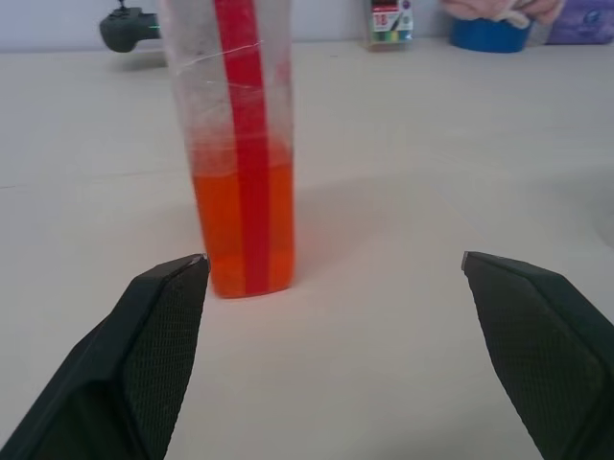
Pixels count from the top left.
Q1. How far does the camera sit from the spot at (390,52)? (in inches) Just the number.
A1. 23.5

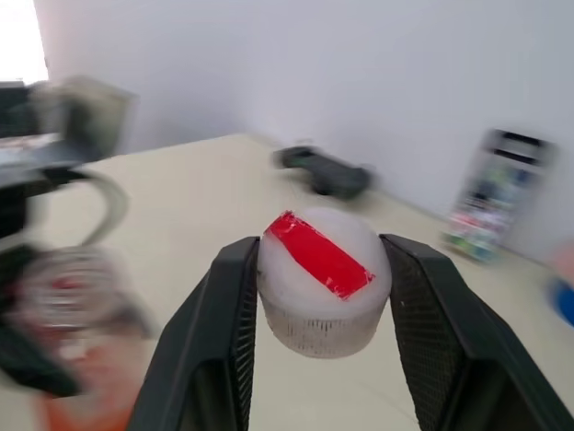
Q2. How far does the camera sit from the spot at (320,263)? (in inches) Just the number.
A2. 3.4

